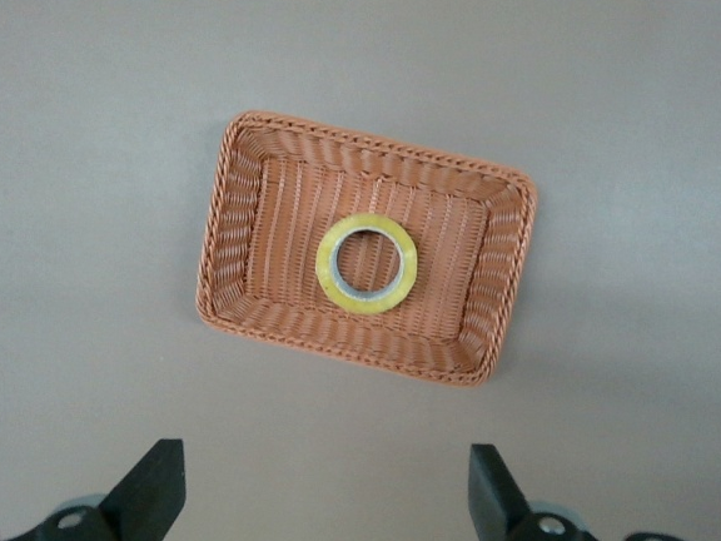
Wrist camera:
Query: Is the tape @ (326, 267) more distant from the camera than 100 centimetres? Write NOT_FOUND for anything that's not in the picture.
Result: no
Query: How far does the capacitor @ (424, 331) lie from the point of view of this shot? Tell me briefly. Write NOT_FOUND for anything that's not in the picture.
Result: NOT_FOUND
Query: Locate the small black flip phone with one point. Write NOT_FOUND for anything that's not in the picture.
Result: NOT_FOUND
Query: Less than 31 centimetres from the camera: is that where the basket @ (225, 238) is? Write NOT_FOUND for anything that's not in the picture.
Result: no
